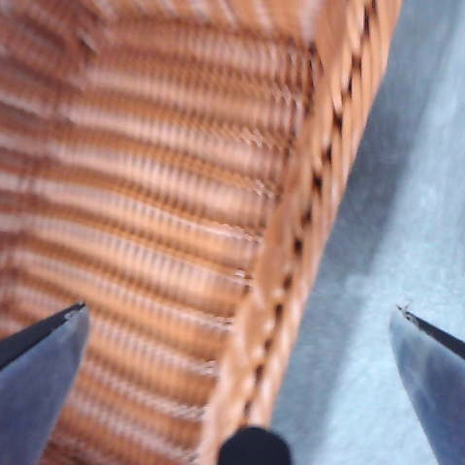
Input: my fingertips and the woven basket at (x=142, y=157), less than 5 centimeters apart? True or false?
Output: false
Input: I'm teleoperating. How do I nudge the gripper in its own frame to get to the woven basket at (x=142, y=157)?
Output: 5.4 centimeters left / 2.6 centimeters up / 10.9 centimeters forward
